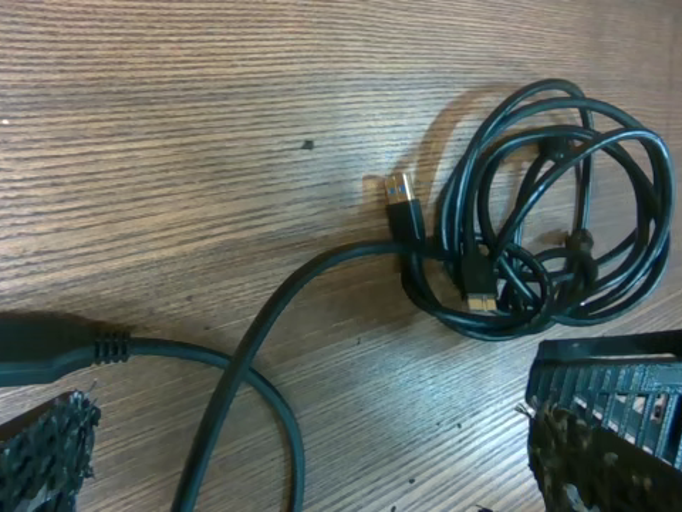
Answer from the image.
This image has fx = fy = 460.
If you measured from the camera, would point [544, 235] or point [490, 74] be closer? point [490, 74]
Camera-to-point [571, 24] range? 28.3 centimetres
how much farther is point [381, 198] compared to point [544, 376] 5.3 centimetres
